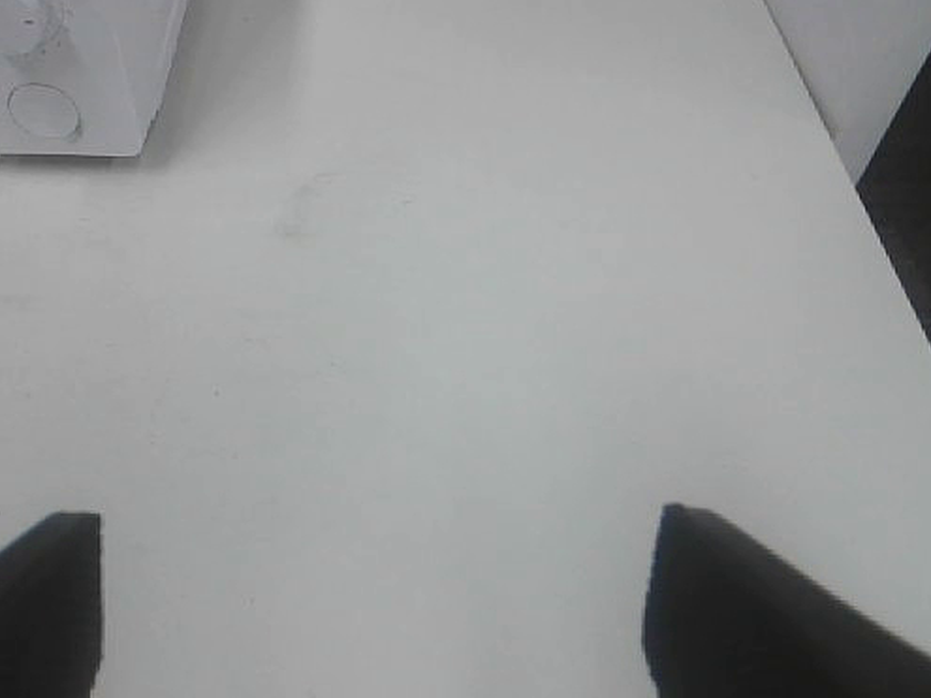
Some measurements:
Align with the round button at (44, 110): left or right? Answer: left
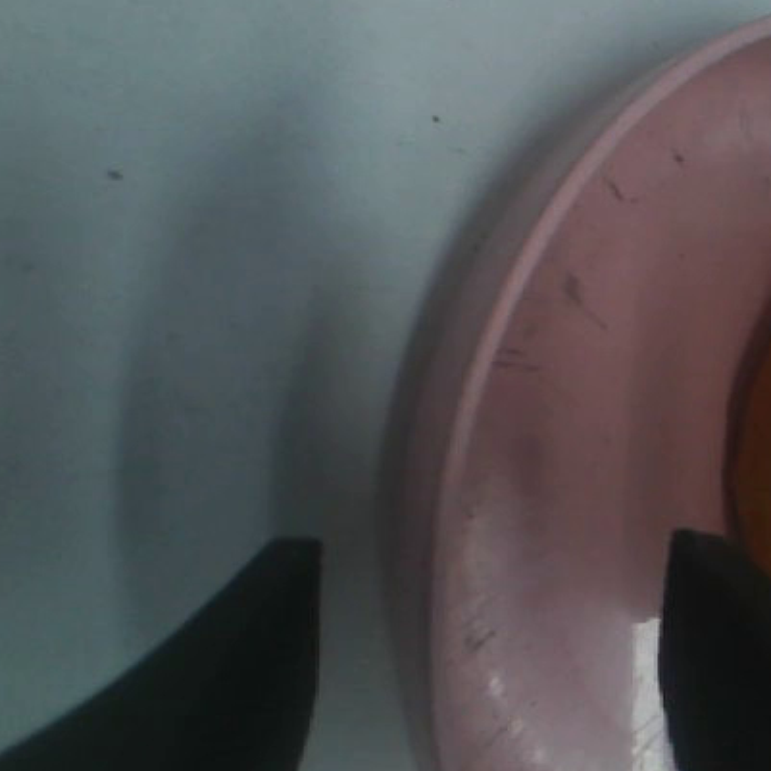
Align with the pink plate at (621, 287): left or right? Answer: right
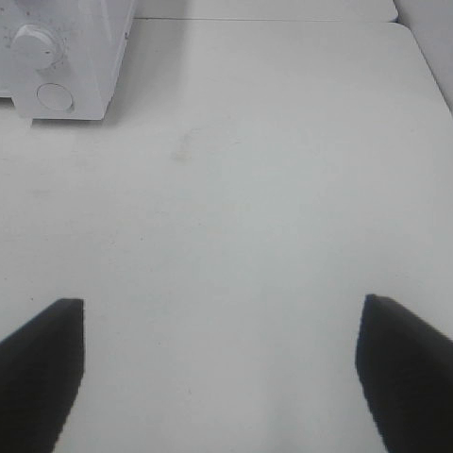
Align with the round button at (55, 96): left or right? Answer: left
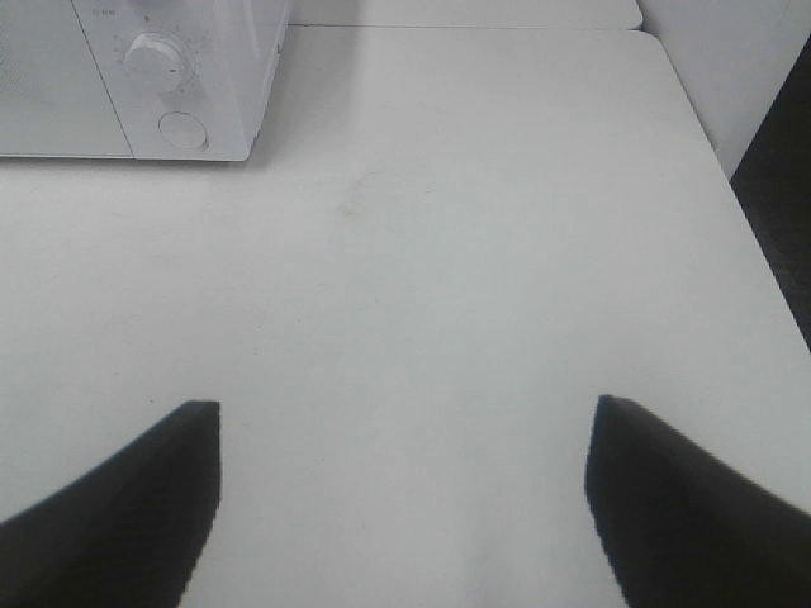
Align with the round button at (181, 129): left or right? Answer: left
